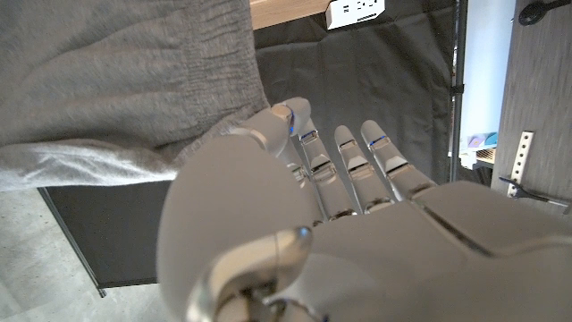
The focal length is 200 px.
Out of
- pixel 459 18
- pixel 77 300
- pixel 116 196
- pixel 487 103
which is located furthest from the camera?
pixel 487 103

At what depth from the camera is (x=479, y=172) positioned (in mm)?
1331

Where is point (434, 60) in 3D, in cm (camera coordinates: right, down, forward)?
(43.8, -29.8, 58.5)

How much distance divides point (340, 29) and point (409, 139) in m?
0.386

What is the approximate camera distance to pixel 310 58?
614mm

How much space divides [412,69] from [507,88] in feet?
2.951

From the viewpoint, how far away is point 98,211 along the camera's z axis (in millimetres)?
837

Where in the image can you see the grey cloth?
[125,80]

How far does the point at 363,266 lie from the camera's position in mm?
55

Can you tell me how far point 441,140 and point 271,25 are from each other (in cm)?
63.3

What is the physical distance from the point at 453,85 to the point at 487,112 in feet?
2.844

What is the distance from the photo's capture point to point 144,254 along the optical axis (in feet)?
2.907

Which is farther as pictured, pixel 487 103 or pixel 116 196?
pixel 487 103

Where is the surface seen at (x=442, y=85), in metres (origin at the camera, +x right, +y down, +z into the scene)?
(0.473, -0.236, 0.600)

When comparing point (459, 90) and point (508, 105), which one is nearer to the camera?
point (459, 90)

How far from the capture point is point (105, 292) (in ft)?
3.348

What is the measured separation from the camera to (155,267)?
90.7 centimetres

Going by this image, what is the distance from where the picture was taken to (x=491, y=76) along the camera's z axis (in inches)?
42.35
